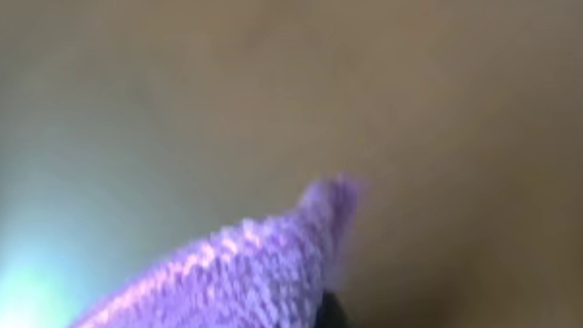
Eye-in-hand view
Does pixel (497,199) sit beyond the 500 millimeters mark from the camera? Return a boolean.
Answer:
false
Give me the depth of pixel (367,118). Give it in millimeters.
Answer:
In this image, the depth of pixel (367,118) is roughly 347 millimeters.
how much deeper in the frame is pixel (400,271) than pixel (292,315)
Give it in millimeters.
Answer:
Pixel (400,271) is more remote from the camera than pixel (292,315) by 249 millimeters.
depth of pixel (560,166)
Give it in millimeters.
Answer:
Pixel (560,166) has a depth from the camera of 340 millimeters.
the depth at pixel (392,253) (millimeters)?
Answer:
Along the camera's viewing axis, pixel (392,253) is 331 millimeters out.
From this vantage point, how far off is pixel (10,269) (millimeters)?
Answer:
Measured from the camera, pixel (10,269) is 332 millimeters away.
